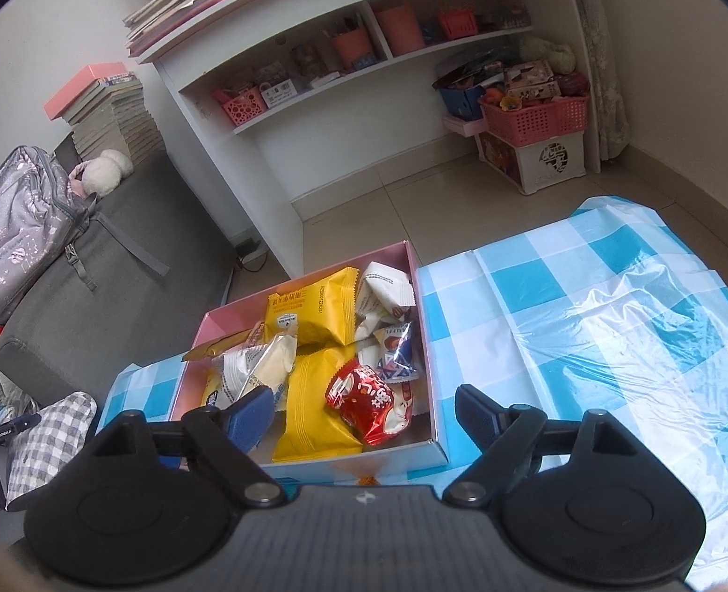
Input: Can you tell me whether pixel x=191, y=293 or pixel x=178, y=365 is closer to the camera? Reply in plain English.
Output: Pixel x=178, y=365 is the nearer one.
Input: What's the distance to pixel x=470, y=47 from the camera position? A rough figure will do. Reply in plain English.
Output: Approximately 870 millimetres.
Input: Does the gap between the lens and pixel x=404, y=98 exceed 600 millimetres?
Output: yes
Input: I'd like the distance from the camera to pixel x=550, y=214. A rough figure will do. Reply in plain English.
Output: That's 808 millimetres.
